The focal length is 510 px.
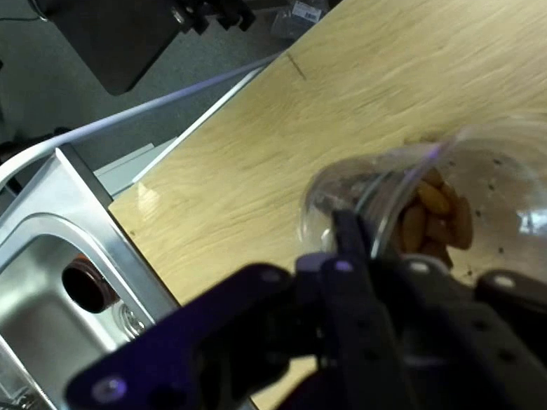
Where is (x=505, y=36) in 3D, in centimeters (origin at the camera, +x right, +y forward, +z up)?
(15.0, 34.0, 11.0)

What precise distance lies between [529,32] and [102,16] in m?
0.476

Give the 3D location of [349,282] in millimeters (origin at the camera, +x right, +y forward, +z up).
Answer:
(18, 121, -18)

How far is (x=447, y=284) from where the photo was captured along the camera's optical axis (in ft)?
0.402

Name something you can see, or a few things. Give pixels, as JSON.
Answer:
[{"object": "clear cup", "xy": [528, 190]}]

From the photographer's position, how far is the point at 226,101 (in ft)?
1.485

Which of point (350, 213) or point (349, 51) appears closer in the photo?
point (350, 213)

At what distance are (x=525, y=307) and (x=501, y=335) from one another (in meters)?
0.024

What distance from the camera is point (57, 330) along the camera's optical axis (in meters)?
0.928

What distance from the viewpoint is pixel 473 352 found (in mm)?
92

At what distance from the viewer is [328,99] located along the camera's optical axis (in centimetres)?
40.8

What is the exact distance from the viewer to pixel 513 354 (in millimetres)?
92

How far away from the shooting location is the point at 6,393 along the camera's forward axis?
38.52 inches

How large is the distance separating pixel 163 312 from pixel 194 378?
0.533 meters

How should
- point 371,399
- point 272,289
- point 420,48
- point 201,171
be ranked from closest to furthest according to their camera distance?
point 371,399 < point 272,289 < point 420,48 < point 201,171

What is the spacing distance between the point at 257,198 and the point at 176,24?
0.763ft

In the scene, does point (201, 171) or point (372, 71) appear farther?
point (201, 171)

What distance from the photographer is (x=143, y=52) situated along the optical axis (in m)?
0.601
